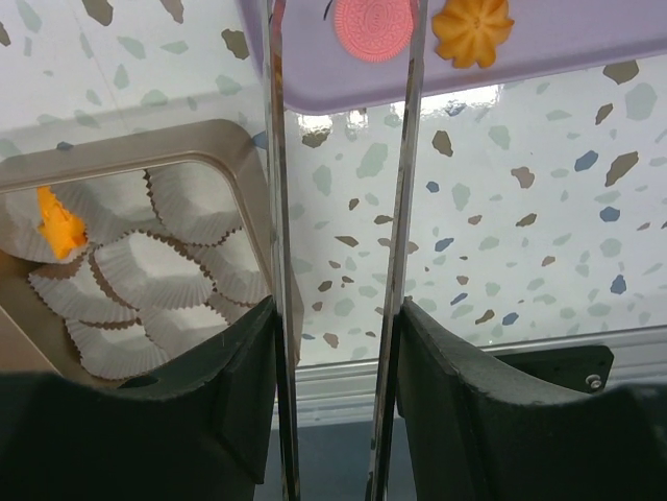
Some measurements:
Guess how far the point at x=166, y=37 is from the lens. 0.229 m
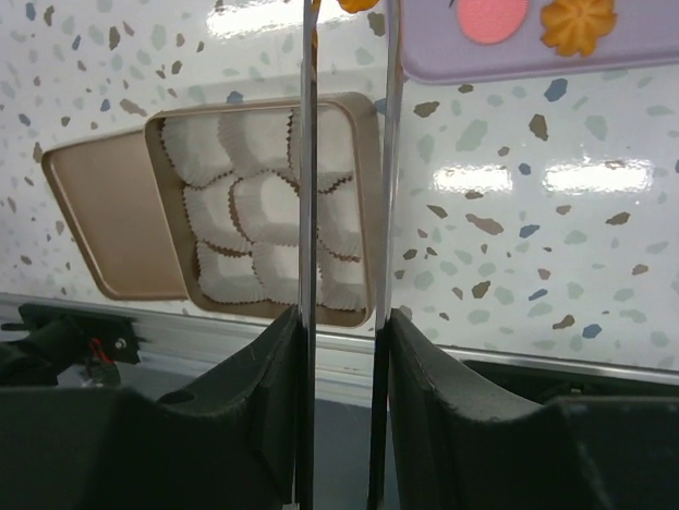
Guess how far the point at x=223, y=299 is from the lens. 0.422 m
